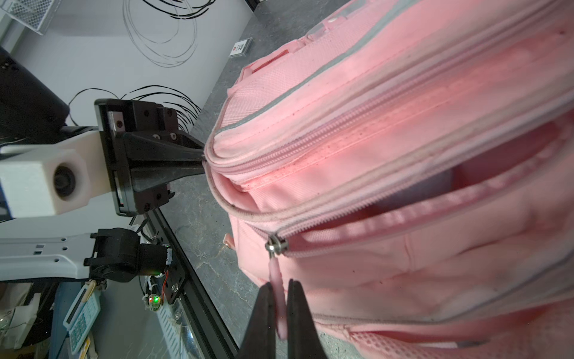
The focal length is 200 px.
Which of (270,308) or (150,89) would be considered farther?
(150,89)

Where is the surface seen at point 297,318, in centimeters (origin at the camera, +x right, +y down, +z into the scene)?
(0.6, 4.5, 6.9)

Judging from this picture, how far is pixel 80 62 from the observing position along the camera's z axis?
0.505 meters

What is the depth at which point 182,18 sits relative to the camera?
0.611 metres

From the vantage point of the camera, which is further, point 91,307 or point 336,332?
point 91,307

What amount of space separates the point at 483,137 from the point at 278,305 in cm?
9.6

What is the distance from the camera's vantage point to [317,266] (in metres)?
0.104

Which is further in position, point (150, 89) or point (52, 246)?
point (150, 89)

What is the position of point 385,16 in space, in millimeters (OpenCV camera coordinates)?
(49, -71, 94)

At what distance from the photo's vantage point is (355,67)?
0.090 m

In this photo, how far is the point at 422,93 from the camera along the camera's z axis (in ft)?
0.264

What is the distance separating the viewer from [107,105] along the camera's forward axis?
170 mm

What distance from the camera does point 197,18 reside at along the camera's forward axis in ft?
2.087

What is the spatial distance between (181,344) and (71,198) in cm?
37.0

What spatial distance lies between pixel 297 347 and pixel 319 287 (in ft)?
0.178

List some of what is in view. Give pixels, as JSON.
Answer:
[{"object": "metal slider", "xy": [276, 245]}]

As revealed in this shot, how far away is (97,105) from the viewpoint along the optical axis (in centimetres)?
16.7

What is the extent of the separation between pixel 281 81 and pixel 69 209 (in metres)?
0.162
